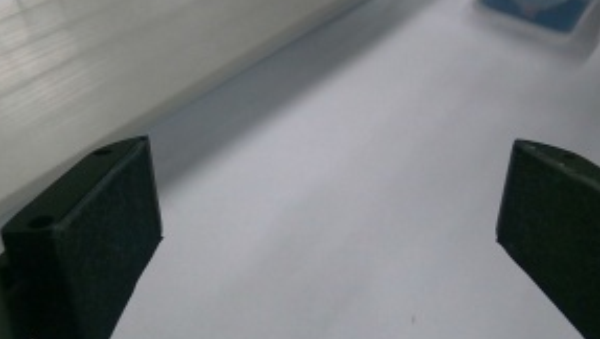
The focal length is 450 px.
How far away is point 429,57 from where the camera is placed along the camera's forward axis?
0.329 meters

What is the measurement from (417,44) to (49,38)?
25.2cm

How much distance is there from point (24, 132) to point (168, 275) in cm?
11.2

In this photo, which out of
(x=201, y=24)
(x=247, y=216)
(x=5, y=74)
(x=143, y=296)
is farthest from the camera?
(x=201, y=24)

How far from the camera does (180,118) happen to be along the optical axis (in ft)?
0.884

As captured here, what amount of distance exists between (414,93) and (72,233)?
0.266 metres

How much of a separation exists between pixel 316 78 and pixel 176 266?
6.21 inches

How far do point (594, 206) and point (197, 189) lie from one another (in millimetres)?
190

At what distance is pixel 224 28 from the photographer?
30.5 cm

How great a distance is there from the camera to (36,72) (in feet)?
0.869

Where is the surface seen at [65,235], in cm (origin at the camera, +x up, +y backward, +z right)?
(-1.0, -6.9, -3.6)

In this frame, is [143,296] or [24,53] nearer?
[143,296]

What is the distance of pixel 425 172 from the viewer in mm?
259

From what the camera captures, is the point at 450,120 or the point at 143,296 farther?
the point at 450,120

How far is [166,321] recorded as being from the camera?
19.3cm

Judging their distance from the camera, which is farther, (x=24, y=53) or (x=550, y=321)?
(x=24, y=53)

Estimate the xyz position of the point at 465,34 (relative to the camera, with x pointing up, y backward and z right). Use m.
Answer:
(0.104, -0.352, 0.128)

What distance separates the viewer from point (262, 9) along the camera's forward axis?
12.70 inches

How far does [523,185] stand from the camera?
0.100 meters

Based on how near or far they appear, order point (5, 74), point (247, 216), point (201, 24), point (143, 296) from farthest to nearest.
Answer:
point (201, 24) → point (5, 74) → point (247, 216) → point (143, 296)

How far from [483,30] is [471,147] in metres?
0.131

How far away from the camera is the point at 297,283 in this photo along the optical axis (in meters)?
0.209

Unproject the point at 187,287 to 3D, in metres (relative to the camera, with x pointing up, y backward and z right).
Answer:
(-0.053, -0.203, -0.051)
